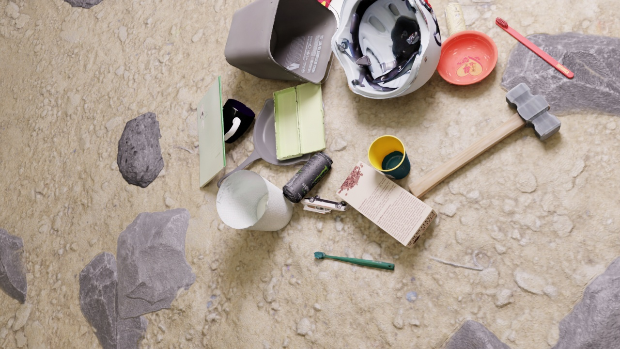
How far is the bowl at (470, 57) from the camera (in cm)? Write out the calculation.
Endpoints: (439, 58), (497, 57)
Actual span ≈ 13.0 cm
Span in the image = √((497 − 439)² + (58 − 57)²) = 58 px
Focal length ≈ 440 px
Depth = focal length × actual span ÷ span in the image = 440 × 13.0 ÷ 58 = 98.6 cm
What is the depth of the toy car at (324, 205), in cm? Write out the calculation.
Endpoints: (301, 199), (347, 209)
Actual span ≈ 11.2 cm
Span in the image = √((347 − 301)² + (209 − 199)²) = 47 px
Depth = focal length × actual span ÷ span in the image = 440 × 11.2 ÷ 47 = 104.9 cm
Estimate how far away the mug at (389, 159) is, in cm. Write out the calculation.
Endpoints: (390, 135), (391, 178)
Actual span ≈ 9.5 cm
Span in the image = √((391 − 390)² + (178 − 135)²) = 43 px
Depth = focal length × actual span ÷ span in the image = 440 × 9.5 ÷ 43 = 97.2 cm
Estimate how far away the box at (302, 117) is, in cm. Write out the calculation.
Endpoints: (297, 85), (301, 155)
Actual span ≈ 17.5 cm
Span in the image = √((301 − 297)² + (155 − 85)²) = 70 px
Depth = focal length × actual span ÷ span in the image = 440 × 17.5 ÷ 70 = 110.0 cm
